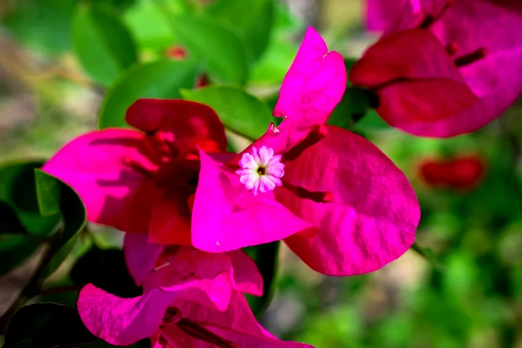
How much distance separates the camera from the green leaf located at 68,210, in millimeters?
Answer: 131 millimeters
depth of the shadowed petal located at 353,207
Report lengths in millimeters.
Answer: 122 millimeters
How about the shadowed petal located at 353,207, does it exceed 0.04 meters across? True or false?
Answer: false
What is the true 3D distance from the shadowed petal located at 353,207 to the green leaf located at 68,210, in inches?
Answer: 2 inches
